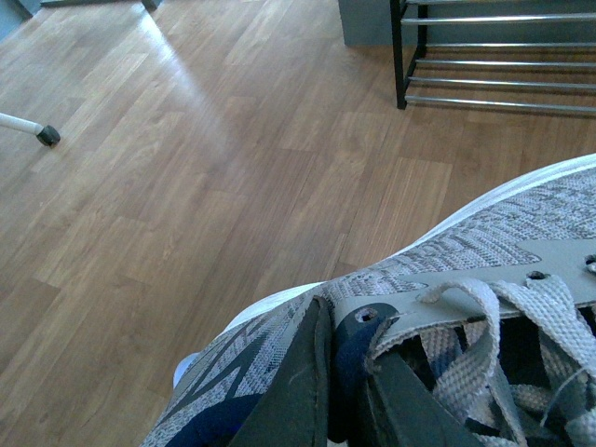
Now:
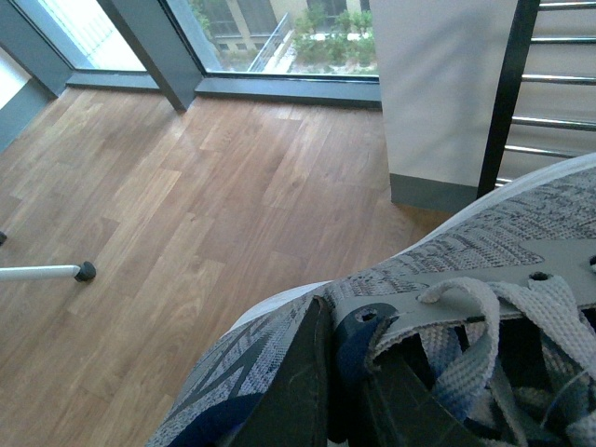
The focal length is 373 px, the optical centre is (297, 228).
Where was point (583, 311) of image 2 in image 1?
on the gripper
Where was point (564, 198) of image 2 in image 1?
moved
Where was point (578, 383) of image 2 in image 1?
on the gripper
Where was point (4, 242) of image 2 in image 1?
out of view
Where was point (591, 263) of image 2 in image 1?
on the gripper
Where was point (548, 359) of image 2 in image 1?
on the gripper
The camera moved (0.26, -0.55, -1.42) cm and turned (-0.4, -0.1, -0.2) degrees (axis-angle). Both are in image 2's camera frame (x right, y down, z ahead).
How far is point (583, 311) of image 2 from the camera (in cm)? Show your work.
Same point in image 1: it moves with the camera, so can't triangulate
Estimated depth ≈ 7.6 cm
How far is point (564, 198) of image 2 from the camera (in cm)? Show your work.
Same point in image 1: it moved, so can't triangulate
Estimated depth ≈ 12.6 cm
